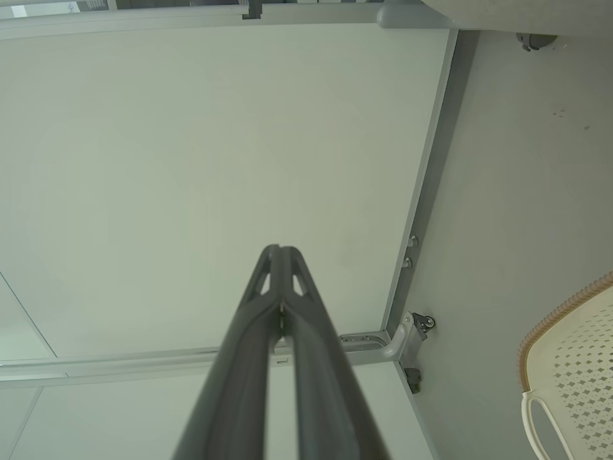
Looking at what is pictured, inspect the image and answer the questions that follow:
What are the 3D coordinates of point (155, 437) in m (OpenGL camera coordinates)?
(-0.427, -0.594, -0.839)

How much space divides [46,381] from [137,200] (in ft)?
2.489

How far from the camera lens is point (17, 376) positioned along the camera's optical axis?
936mm

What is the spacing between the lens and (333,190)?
82.6cm

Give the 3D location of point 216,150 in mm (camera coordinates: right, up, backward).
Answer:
(-210, 187, -717)

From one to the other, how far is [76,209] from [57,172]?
0.100 metres

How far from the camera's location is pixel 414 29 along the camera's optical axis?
656 mm

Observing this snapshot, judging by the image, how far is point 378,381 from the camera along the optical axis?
0.993 m

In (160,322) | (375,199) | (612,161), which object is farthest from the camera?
(160,322)

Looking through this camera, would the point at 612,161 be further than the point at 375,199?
No

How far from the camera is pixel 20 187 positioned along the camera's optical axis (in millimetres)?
670

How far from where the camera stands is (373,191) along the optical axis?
84.8 cm

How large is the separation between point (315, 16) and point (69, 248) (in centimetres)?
82.8

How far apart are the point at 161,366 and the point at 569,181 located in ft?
3.790

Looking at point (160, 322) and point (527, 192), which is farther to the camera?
point (160, 322)

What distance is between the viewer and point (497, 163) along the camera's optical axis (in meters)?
0.682

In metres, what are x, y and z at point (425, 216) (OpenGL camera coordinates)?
(0.349, 0.041, -0.969)

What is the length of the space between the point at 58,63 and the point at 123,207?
33.7 centimetres

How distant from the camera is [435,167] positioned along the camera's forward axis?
89.4 cm

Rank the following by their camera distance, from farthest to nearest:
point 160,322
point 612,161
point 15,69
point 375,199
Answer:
point 160,322
point 375,199
point 15,69
point 612,161

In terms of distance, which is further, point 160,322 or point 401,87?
point 160,322

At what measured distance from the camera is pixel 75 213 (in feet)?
2.403

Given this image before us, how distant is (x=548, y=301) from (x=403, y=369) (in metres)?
0.608
